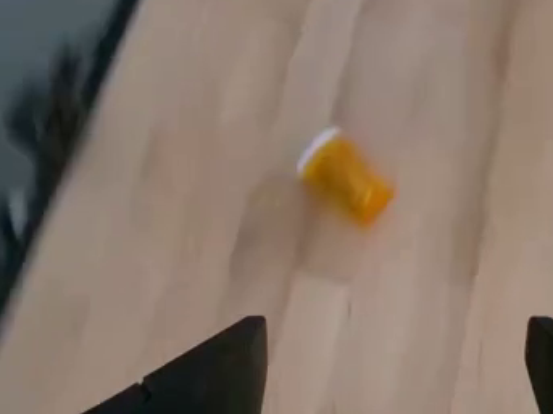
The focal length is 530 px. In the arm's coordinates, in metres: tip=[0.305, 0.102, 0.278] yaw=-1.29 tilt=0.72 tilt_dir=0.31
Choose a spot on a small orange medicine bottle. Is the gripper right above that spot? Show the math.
Small orange medicine bottle: pixel (334, 171)
Where the gripper would land: (376, 411)
Offset right in the picture ≈ -0.031 m
Offset up in the picture ≈ 0.175 m
Picture right, in the arm's axes = (cos(yaw), sin(yaw)) = (cos(-1.29), sin(-1.29)) = (0.277, -0.961)
Picture up, in the arm's axes = (-sin(yaw), cos(yaw)) = (0.961, 0.277)
Move = offset right × picture right + offset up × picture up = -0.031 × (0.277, -0.961) + 0.175 × (0.961, 0.277) = (0.160, 0.078) m
New position = tip + move = (0.305, 0.102) + (0.160, 0.078) = (0.465, 0.180) m
Distance to move = √(0.160² + 0.078²) = 0.178 m
Lined up (within 0.02 m)? 0.178 ≥ 0.02, so no
